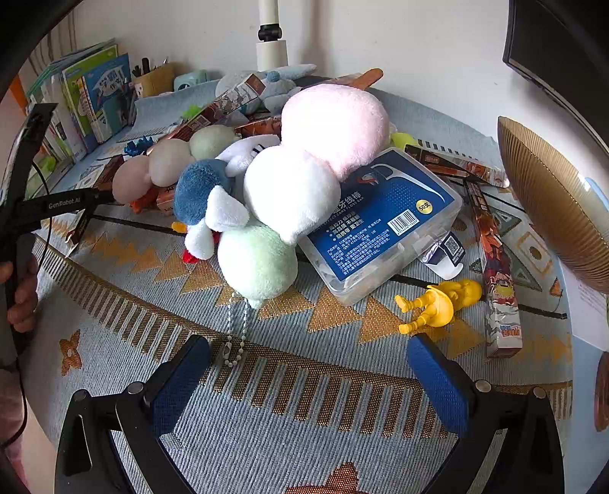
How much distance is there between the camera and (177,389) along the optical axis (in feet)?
0.241

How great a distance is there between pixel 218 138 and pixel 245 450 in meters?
0.213

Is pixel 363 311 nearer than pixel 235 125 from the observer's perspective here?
Yes

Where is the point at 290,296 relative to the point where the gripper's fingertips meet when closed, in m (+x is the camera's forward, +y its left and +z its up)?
(0.001, 0.010, 0.020)

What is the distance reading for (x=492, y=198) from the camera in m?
0.182

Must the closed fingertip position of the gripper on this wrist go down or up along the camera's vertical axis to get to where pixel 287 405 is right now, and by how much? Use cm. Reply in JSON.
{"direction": "down", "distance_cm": 2.9}

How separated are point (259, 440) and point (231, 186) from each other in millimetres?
120

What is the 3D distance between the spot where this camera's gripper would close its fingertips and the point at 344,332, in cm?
2.1

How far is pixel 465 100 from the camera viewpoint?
0.844ft

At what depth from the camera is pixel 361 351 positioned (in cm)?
11.3

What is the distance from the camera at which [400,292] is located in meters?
0.130

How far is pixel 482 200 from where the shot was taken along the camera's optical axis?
160 millimetres

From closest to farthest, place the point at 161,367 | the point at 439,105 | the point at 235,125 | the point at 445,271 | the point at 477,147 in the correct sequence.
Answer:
the point at 161,367, the point at 445,271, the point at 235,125, the point at 477,147, the point at 439,105

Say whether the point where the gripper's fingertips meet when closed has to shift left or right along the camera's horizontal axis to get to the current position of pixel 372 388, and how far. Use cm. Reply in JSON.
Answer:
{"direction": "right", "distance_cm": 3.1}

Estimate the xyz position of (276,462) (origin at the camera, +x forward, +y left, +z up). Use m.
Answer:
(0.082, 0.014, -0.092)

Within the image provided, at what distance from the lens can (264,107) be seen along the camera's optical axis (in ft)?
0.700

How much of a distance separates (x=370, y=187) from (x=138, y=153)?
0.339 metres

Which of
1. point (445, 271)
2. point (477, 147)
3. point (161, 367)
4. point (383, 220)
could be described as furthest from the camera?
point (477, 147)

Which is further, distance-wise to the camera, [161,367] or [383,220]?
[383,220]

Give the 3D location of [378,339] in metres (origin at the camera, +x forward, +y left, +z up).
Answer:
(0.116, -0.037, -0.037)

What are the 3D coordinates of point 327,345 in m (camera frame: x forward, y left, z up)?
(0.115, -0.010, -0.040)

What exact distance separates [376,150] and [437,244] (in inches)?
2.61

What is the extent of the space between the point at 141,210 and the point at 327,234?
183 mm

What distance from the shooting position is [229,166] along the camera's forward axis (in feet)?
0.321

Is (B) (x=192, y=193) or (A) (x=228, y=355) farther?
(A) (x=228, y=355)

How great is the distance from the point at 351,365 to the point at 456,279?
90 mm

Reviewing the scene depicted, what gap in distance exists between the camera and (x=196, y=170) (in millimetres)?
90
